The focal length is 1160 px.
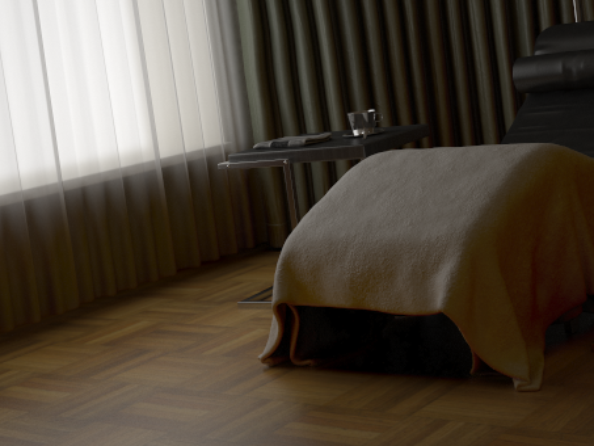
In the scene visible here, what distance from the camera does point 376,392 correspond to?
286 cm

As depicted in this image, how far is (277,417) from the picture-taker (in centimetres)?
279

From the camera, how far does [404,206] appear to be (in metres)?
2.98

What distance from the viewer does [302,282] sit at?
10.0 ft

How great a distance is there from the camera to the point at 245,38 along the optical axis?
476 cm

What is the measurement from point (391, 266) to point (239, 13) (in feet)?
7.18

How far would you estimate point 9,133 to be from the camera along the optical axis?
3.92 metres

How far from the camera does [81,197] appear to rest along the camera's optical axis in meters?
4.21

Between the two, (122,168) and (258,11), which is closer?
(122,168)

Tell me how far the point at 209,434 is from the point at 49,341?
1.30m

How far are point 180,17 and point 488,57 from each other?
4.34ft

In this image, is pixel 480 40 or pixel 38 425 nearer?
pixel 38 425

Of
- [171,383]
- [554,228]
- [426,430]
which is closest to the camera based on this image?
[426,430]

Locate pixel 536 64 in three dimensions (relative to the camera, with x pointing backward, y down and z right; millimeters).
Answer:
(-3984, -552, 840)

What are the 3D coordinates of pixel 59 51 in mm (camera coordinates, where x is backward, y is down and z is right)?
(-4111, -606, -835)

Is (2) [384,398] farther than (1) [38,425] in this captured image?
No

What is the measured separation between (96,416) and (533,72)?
1.93 m

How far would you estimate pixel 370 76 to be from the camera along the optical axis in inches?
189

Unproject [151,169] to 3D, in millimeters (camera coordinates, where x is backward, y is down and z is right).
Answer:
(-4434, -205, -549)

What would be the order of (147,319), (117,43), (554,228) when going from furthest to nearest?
(117,43), (147,319), (554,228)

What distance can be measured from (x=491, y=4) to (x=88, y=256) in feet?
6.52

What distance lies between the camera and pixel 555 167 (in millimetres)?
3033

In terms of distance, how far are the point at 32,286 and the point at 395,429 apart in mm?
1806
